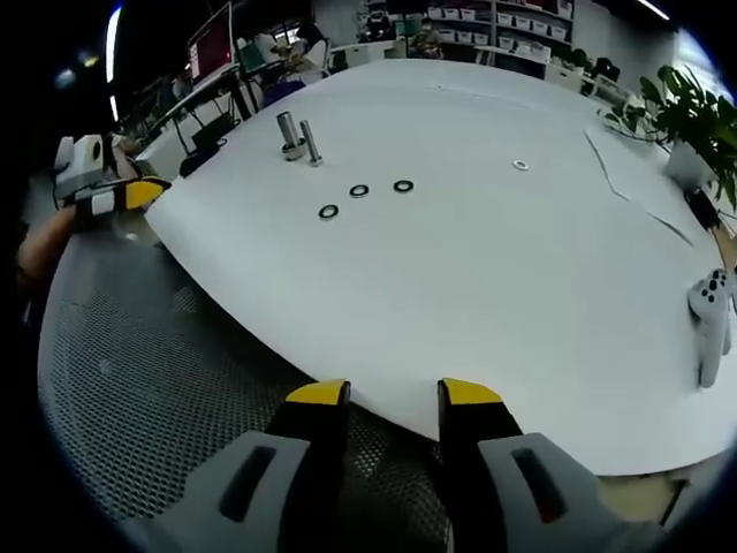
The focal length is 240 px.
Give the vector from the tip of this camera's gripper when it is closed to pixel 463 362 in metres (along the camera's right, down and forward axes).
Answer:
(0.037, -0.002, 0.006)

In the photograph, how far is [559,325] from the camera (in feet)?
0.441

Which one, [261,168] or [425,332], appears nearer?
[425,332]

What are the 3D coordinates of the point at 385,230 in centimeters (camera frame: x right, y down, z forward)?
(0.2, -3.5, 19.7)

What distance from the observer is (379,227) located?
200 millimetres

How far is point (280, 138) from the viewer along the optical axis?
352mm

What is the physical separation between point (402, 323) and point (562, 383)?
0.386 ft

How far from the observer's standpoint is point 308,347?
0.150 m

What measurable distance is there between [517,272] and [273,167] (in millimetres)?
320

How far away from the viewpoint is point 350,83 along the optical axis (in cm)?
54.1

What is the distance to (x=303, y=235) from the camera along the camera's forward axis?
8.10 inches

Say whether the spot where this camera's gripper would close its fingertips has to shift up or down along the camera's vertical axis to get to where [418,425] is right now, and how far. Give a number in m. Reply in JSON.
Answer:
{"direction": "down", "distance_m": 0.030}

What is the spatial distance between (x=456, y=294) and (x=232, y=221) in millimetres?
250

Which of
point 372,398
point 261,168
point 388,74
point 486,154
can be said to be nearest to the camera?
point 372,398

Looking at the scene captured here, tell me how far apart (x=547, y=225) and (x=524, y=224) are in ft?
0.085

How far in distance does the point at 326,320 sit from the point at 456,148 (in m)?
0.249

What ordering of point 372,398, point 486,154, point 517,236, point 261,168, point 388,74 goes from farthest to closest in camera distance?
point 388,74 → point 261,168 → point 486,154 → point 517,236 → point 372,398

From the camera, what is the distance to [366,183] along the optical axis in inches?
9.28

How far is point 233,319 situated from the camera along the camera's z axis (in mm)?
174

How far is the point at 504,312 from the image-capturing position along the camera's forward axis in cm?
14.7

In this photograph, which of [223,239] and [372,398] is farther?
[223,239]

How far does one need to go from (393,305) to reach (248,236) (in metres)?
0.166

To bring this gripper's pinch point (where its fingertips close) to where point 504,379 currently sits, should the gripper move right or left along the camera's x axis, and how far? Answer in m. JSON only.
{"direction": "right", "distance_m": 0.062}

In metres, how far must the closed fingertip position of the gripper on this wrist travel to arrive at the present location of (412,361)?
0.013

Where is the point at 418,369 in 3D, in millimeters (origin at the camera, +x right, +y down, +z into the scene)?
(21, 56, 135)

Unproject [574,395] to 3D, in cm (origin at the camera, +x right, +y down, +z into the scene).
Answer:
(12.4, 8.0, 10.6)
